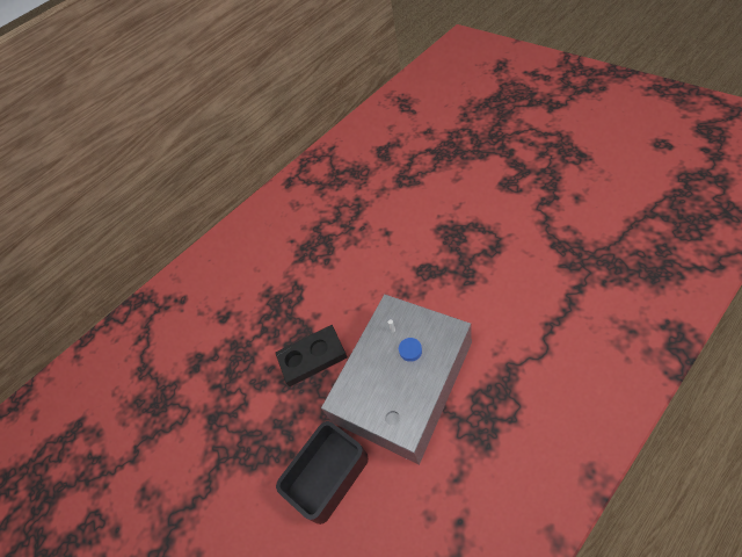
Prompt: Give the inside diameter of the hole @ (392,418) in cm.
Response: 1.3 cm.

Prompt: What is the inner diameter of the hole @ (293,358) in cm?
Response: 1.9 cm.

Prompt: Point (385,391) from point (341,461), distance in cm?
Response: 7.8 cm.

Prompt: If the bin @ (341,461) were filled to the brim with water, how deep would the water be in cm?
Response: 2.4 cm.

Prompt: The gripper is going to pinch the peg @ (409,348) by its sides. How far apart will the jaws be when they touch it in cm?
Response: 2.1 cm.

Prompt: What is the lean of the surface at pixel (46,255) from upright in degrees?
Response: 0 deg.

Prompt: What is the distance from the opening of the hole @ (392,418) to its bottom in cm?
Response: 0.5 cm.

